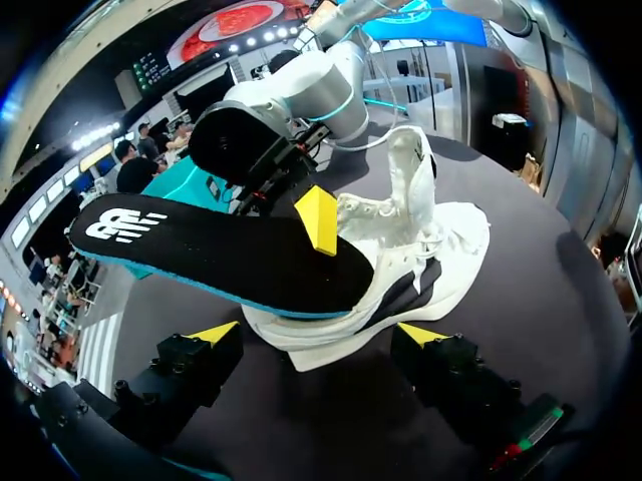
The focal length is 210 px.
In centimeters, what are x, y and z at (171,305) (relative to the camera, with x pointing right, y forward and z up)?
(-27.4, 31.4, -11.1)

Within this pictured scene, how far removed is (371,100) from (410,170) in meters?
5.294

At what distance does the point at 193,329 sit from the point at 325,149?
55.5cm

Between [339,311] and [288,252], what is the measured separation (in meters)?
0.048

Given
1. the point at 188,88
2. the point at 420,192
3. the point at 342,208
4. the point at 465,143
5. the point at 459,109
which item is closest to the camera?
the point at 420,192

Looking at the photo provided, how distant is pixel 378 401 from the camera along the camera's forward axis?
155 mm

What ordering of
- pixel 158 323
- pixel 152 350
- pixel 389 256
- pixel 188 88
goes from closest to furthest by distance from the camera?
pixel 389 256, pixel 152 350, pixel 158 323, pixel 188 88

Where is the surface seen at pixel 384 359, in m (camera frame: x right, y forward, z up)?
(0.066, 0.183, -0.114)

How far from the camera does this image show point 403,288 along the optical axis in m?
0.157

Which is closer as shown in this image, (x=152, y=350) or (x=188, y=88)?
(x=152, y=350)

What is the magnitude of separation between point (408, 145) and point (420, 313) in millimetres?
154

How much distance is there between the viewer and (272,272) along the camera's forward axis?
0.109 m

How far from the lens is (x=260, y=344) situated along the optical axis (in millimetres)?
230

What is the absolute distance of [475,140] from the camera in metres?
1.352

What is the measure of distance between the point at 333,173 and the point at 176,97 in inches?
268.30

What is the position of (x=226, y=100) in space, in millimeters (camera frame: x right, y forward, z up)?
(-81, 141, 127)

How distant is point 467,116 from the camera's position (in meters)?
1.179

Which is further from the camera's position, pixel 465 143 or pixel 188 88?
pixel 188 88

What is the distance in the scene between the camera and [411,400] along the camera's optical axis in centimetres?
14.5

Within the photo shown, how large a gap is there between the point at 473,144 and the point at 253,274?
2145 millimetres

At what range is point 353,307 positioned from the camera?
0.451 ft

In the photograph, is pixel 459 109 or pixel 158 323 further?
pixel 459 109

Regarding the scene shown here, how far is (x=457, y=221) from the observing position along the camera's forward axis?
19.7cm
